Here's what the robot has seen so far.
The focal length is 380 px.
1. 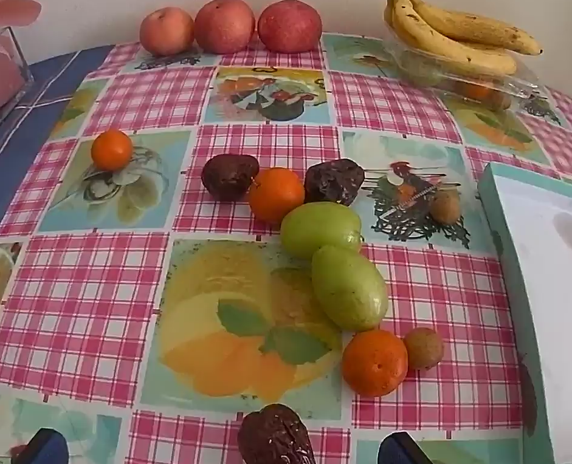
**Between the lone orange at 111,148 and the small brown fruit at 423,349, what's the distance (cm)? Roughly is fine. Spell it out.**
twenty-seven centimetres

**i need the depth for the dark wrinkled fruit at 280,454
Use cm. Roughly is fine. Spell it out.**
fifteen centimetres

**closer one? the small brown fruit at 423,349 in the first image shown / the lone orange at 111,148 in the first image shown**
the small brown fruit

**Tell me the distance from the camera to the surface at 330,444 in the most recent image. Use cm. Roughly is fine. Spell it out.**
seventeen centimetres

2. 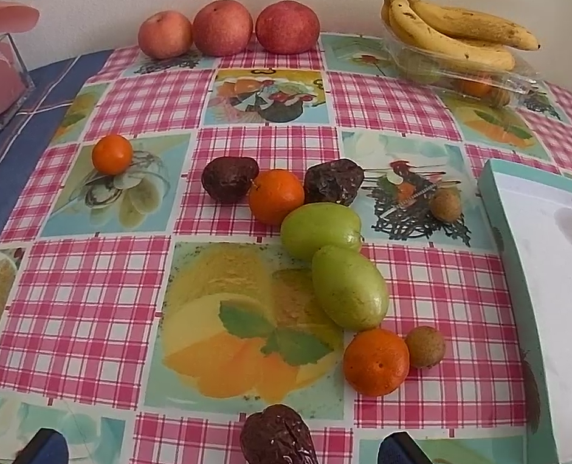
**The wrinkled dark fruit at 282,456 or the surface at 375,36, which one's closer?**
the wrinkled dark fruit at 282,456

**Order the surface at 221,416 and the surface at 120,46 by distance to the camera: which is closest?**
the surface at 221,416

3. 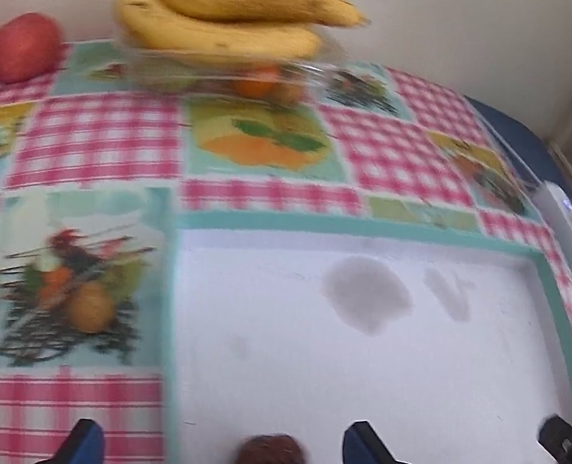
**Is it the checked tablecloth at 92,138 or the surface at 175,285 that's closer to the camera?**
the surface at 175,285

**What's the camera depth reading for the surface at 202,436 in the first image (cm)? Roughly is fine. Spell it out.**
seventeen centimetres

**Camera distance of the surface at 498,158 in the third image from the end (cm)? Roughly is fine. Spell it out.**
thirty-two centimetres

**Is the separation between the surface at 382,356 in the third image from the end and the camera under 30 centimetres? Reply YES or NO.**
YES

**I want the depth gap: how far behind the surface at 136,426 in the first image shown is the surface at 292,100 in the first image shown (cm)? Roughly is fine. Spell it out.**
eighteen centimetres

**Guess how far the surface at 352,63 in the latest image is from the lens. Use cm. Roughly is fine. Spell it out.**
forty-three centimetres

